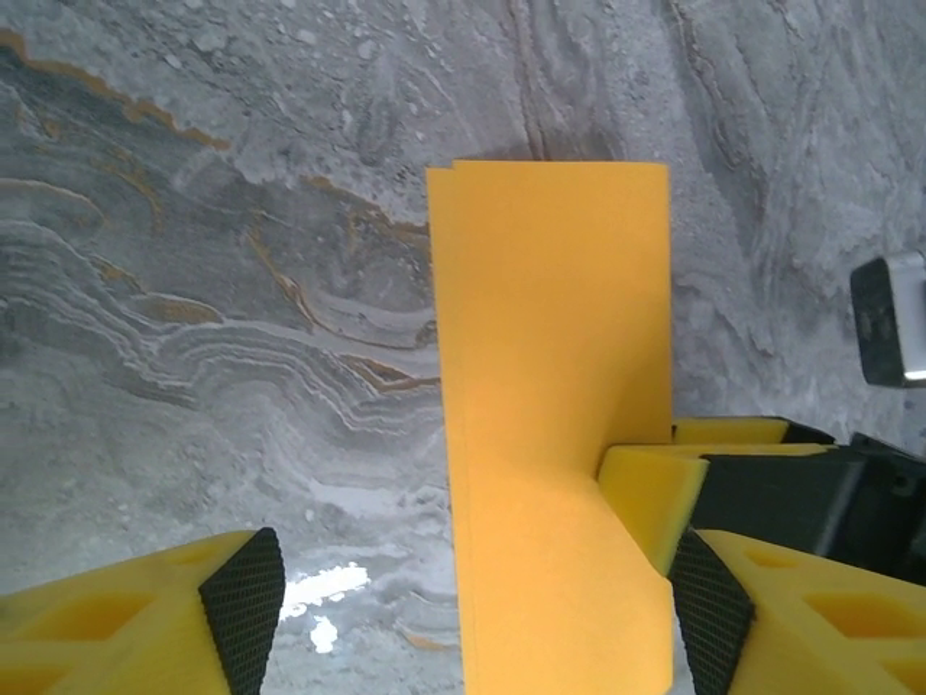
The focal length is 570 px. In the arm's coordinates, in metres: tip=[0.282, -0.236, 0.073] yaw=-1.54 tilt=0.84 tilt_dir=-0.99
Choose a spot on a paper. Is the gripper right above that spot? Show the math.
Paper: at (557, 436)
Going straight down, the gripper lands at: (306, 486)
Offset right in the image ≈ 0.083 m
Offset up in the image ≈ 0.002 m
Image right, in the arm's axes = (cos(yaw), sin(yaw)) = (cos(-1.54), sin(-1.54)) = (0.031, -1.000)
Image up, in the arm's axes = (-sin(yaw), cos(yaw)) = (1.000, 0.031)
Move = offset right × image right + offset up × image up = 0.083 × (0.031, -1.000) + 0.002 × (1.000, 0.031) = (0.005, -0.083) m
Target = tip + move = (0.282, -0.236) + (0.005, -0.083) = (0.287, -0.319) m
Length of the move = √(0.005² + (-0.083)²) = 0.083 m
Lined up (within 0.02 m)? 0.083 ≥ 0.02, so no
